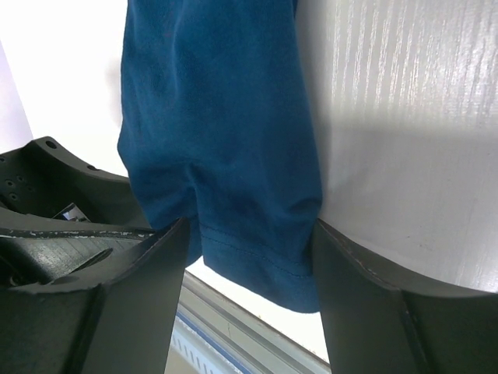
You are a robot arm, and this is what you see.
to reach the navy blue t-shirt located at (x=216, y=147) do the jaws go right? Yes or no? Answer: No
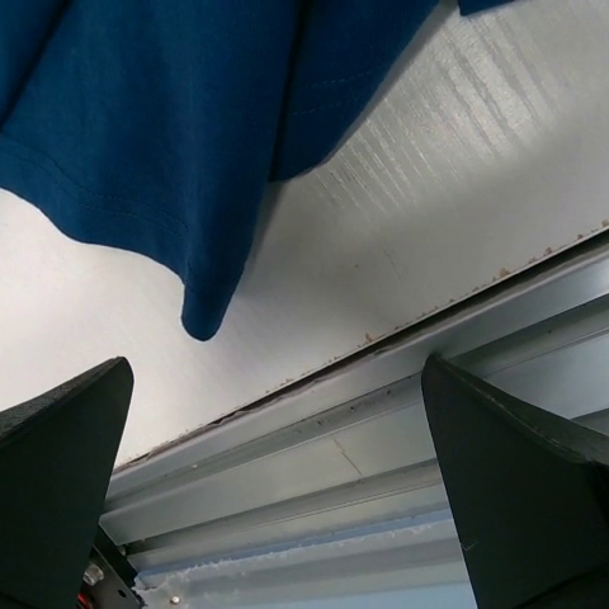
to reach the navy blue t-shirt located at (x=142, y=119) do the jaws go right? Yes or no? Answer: No
